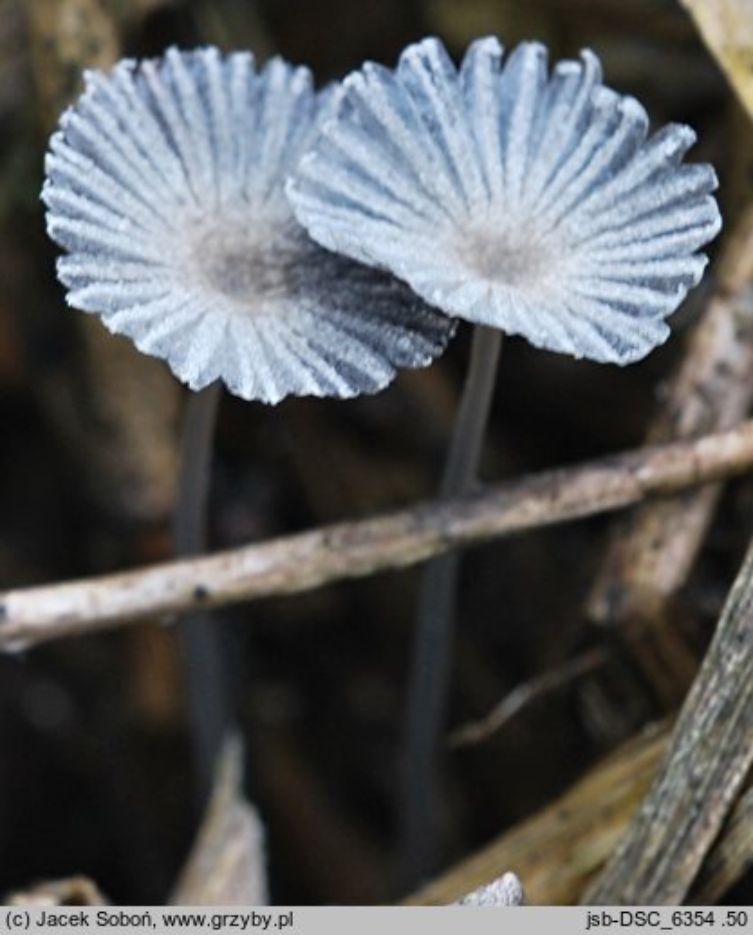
### What's the distance to the mushroom @ [504, 248] from the camera position (cm)?
9.6

### Give me the width of the mushroom @ [504, 248], please. (Unit: cm)
1.6

### I want to know how far the twig @ [526, 697] is from the camera. (Unit: cm)
11.6

